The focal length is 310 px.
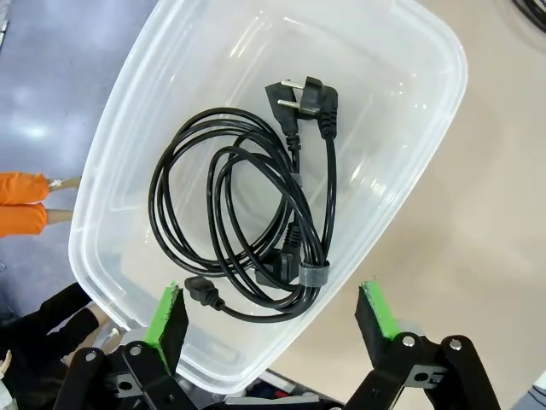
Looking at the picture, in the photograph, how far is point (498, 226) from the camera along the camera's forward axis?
253 millimetres

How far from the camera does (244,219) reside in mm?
311

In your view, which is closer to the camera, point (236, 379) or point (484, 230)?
point (236, 379)

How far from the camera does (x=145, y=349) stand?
0.092m

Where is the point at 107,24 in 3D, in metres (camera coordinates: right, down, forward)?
(-0.874, -0.991, 1.272)

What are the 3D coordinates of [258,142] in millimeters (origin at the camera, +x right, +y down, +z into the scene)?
(-12, -60, 268)

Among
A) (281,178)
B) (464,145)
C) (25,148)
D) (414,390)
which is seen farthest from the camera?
(25,148)

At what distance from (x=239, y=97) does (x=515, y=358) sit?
1.480 feet

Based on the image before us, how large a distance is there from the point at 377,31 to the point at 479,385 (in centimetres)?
21.6

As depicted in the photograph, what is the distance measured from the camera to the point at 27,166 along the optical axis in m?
1.654

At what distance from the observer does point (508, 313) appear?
265 millimetres

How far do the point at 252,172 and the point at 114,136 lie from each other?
13.4cm

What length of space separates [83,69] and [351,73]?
1.712 meters

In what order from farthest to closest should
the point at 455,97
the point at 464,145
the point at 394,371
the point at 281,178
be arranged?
the point at 464,145, the point at 281,178, the point at 455,97, the point at 394,371

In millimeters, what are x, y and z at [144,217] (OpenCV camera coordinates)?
(-142, 7, 325)

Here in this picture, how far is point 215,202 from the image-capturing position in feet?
0.941

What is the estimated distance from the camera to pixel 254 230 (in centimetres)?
31.0

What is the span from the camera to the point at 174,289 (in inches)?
5.19

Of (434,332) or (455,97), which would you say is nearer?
(455,97)

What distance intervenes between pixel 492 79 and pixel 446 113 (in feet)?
0.494

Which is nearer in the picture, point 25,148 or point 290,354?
point 290,354

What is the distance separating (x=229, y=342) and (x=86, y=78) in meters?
1.653

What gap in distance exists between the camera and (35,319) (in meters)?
0.964
